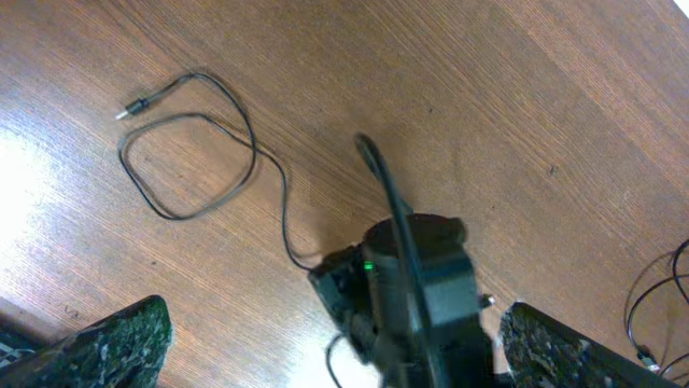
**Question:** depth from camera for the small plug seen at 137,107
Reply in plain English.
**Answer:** It's roughly 35 centimetres from the lens.

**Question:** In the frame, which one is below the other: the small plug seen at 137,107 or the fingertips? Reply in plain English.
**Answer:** The fingertips appear below the small plug seen at 137,107 in the frame.

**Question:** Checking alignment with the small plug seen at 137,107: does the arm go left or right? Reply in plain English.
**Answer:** Left, judging by the image.

